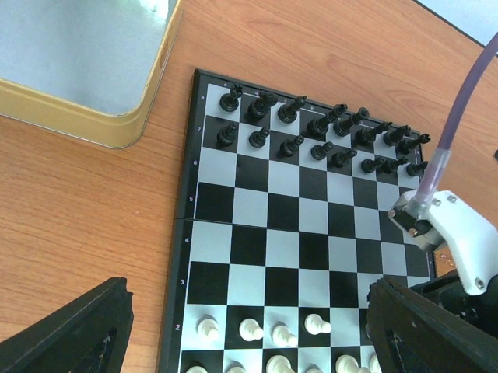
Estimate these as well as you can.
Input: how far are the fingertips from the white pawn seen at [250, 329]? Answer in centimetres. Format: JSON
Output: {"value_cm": 15}
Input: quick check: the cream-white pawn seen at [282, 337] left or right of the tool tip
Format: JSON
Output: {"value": "right"}
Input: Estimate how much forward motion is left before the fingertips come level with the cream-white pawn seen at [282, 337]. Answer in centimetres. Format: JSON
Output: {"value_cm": 9}
